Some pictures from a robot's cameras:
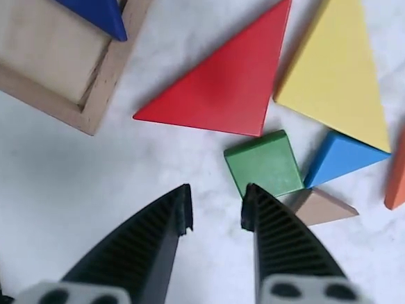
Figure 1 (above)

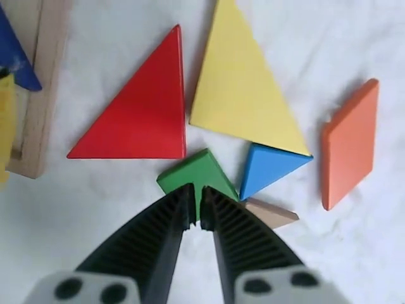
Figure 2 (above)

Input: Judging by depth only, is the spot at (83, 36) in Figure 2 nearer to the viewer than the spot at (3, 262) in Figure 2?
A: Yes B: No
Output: A
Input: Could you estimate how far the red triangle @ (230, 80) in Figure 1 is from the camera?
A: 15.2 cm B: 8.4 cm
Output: A
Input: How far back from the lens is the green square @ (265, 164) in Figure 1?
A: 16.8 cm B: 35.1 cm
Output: A
